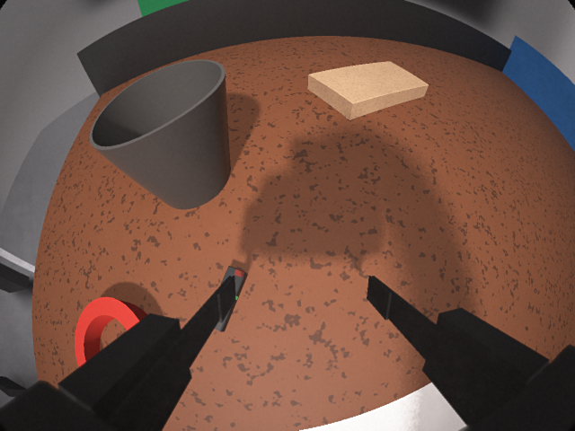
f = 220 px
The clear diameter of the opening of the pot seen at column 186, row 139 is 12 centimeters.
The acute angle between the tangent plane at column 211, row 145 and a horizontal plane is 81°.
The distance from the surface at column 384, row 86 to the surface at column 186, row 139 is 31 centimeters.
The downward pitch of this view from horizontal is 62°.
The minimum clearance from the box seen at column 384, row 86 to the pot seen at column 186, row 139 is 16 centimeters.
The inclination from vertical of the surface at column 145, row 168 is 9°.
